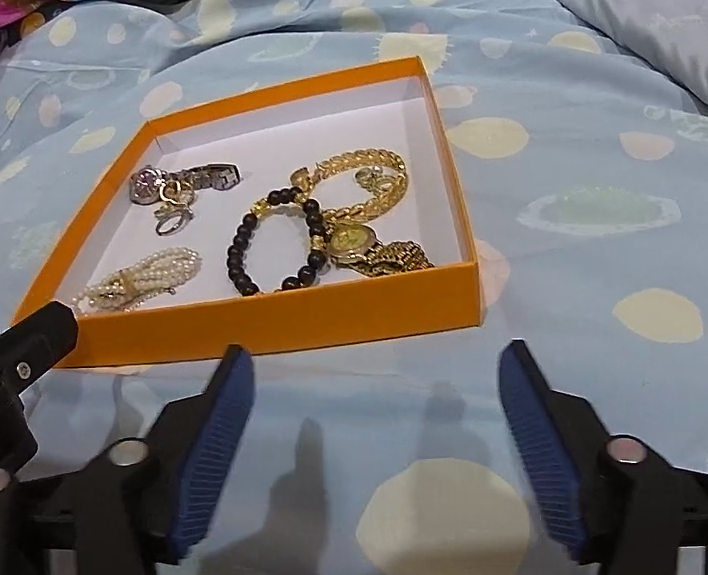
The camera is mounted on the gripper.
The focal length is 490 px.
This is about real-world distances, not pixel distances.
- line length pixel column 50, row 320 to pixel column 590, row 96: 31.3 centimeters.
- line length pixel column 707, row 494 to pixel column 27, row 193: 48.5 centimeters.
- line length pixel column 150, row 365 to pixel column 210, row 213: 10.7 centimeters.
- camera depth of pixel column 50, row 320: 14.8 centimeters.
- pixel column 27, row 193 observed depth: 37.3 centimeters.
- pixel column 624, row 497 camera range: 6.5 centimeters.
- further back: pixel column 590, row 96 or pixel column 150, row 365: Pixel column 590, row 96.
